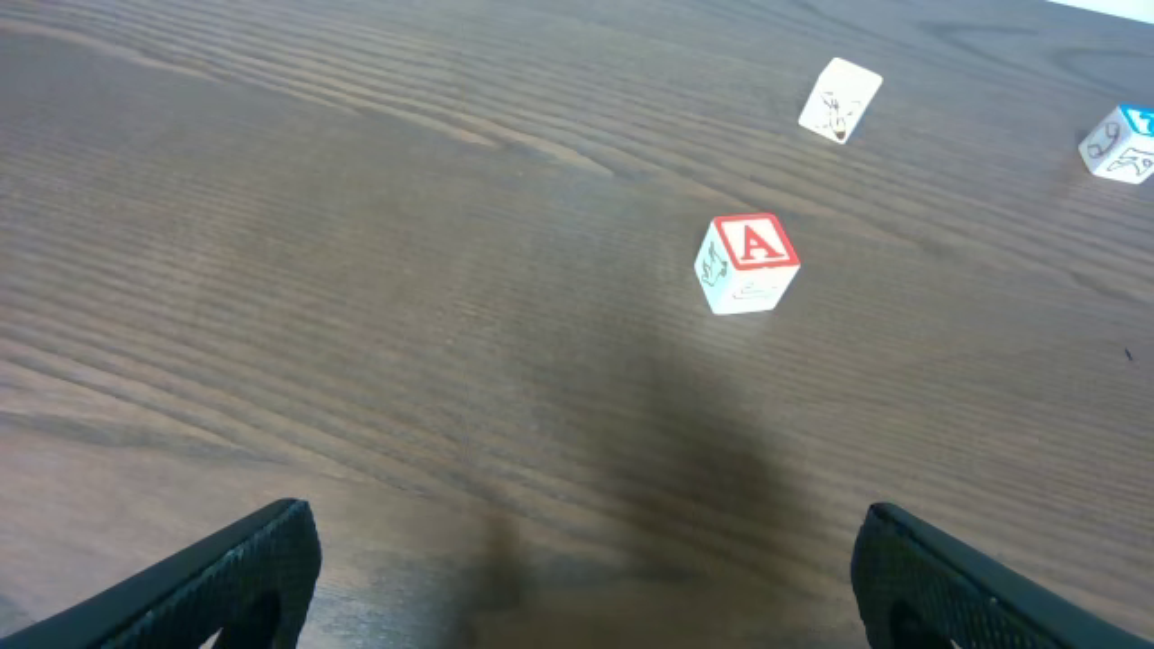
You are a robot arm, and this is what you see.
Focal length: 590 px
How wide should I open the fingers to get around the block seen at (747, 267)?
4.3cm.

